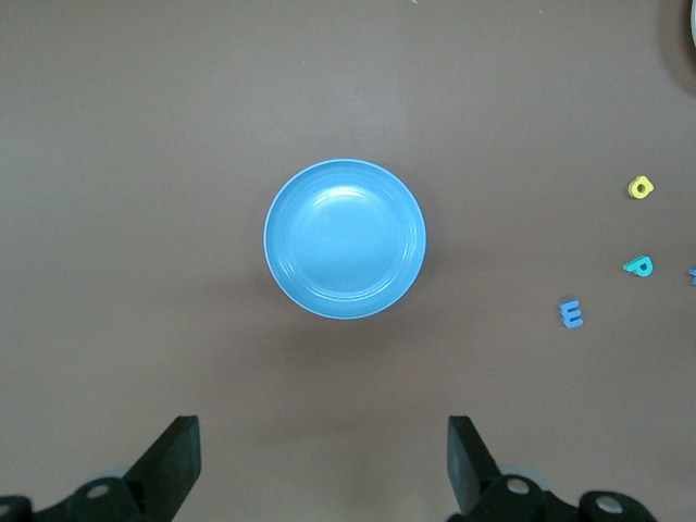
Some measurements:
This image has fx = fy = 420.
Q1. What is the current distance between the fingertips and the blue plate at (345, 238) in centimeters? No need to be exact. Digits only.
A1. 38

